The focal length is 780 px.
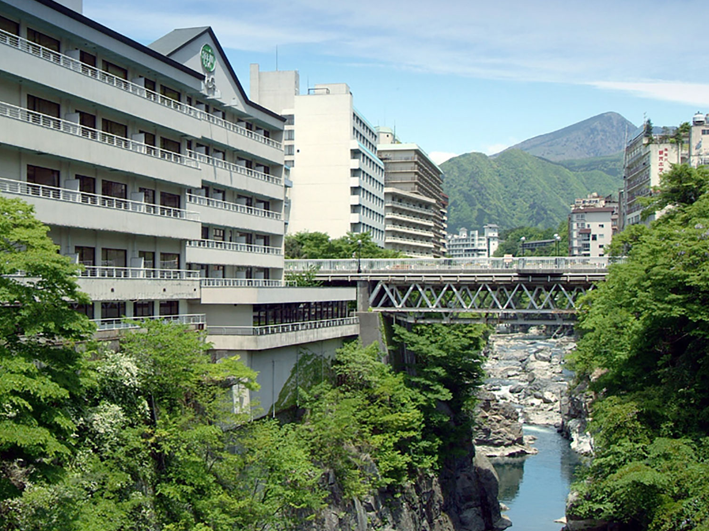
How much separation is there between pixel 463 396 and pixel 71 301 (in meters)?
39.3

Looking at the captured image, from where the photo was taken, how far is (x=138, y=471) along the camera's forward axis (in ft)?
96.9

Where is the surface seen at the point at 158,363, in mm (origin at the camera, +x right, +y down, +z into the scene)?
(-8040, 4014, 31845)

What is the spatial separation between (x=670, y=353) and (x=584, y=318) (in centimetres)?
1239

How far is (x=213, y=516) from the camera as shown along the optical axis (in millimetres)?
31143

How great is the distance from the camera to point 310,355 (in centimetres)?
4973

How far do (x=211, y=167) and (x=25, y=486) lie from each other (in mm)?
26712

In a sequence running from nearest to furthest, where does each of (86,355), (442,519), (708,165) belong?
1. (86,355)
2. (442,519)
3. (708,165)

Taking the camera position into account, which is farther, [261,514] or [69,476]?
[261,514]

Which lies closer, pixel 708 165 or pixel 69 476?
pixel 69 476

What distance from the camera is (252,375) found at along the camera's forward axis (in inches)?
1419

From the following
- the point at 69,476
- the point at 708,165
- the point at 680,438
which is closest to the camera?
the point at 69,476

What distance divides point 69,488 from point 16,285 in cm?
672

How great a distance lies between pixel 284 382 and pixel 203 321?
21.4 ft

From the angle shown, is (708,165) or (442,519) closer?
(442,519)

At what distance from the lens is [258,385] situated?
1365 inches

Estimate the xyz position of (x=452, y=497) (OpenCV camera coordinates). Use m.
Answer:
(8.07, 19.17, 64.49)

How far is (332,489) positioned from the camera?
4342 cm

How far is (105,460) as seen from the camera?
1093 inches

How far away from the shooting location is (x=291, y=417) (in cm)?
4684

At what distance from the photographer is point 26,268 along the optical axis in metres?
21.8

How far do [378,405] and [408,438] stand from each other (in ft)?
15.4

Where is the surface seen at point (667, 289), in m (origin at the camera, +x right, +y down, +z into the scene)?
(16.72, 1.29, 42.03)
